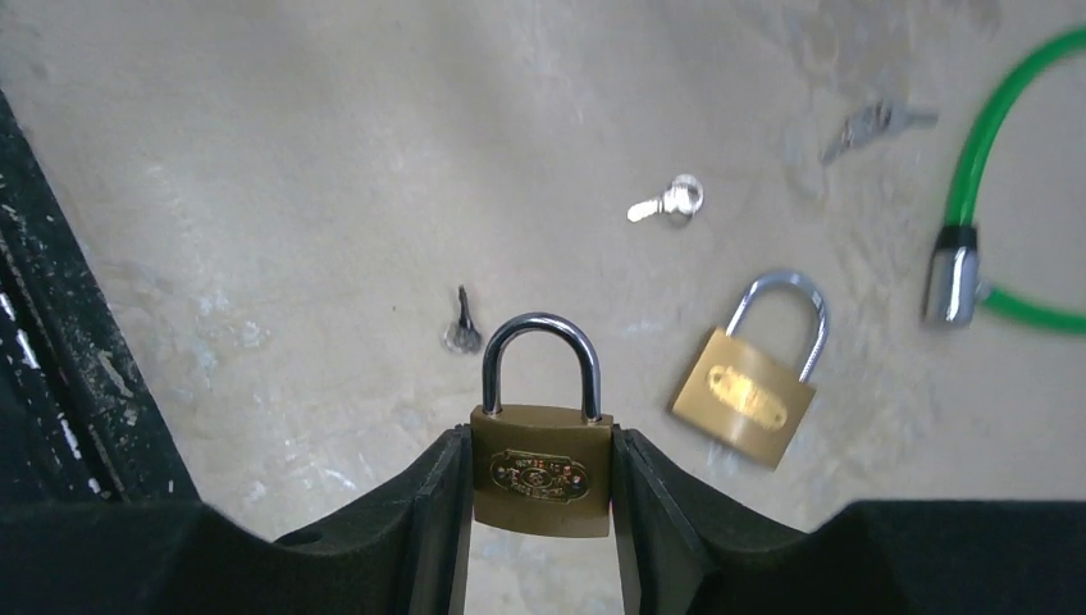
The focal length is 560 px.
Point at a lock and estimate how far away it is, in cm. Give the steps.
Location: (541, 445)
Edge pixels: (537, 533), (545, 314)
Size in pixels = √((545 - 537)² + (533 - 314)²) = 219 px
True size ≈ 5.7 cm
Distance = focal length · true size / size in pixels = 560 · 5.7 / 219 = 14.6 cm
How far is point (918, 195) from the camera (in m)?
0.33
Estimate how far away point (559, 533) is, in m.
0.14
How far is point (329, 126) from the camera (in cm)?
28.0
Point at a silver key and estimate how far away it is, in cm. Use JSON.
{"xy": [680, 199], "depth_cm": 30.4}
